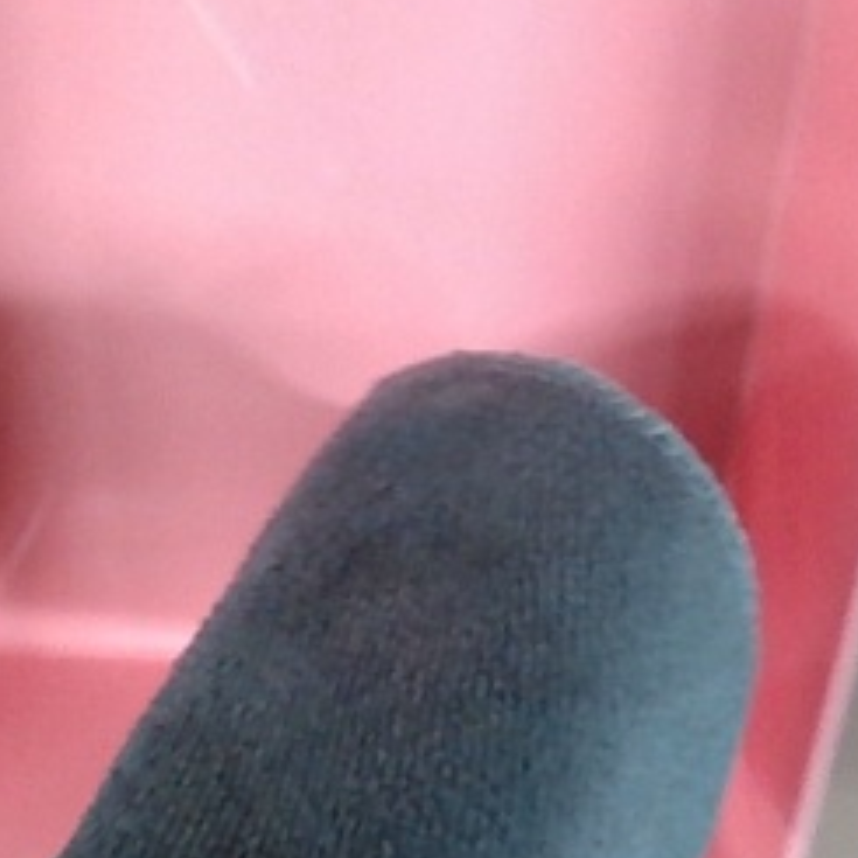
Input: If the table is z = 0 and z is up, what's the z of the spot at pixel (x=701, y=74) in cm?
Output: Its height is 0.0 cm.
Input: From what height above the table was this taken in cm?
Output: It's 33.2 cm up.
